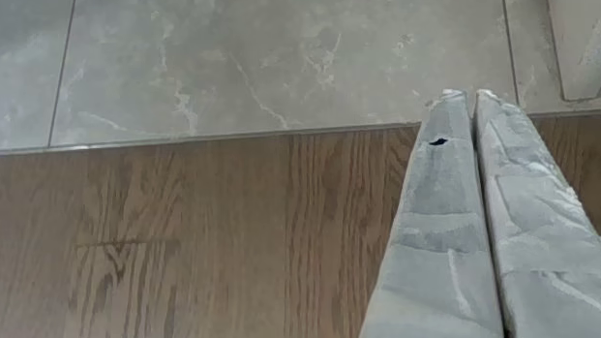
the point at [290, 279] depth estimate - 74.6 cm
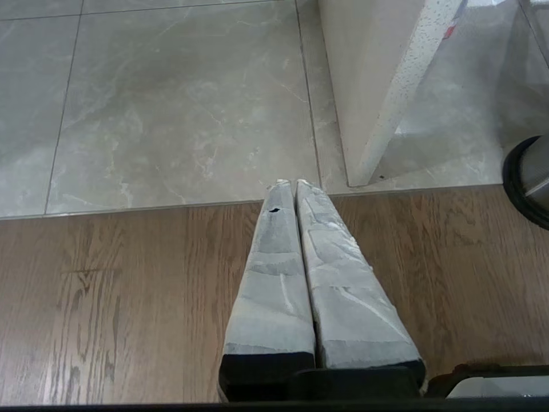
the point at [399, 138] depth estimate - 86.6 cm
